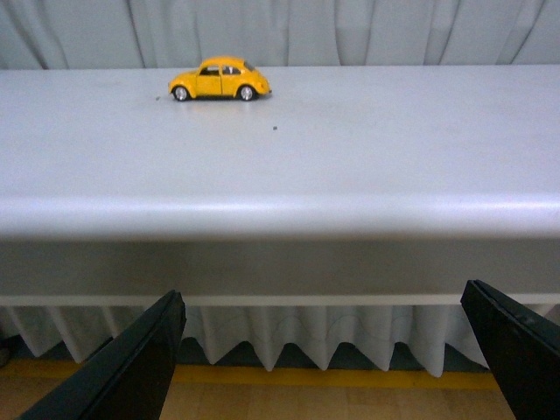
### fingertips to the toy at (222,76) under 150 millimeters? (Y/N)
N

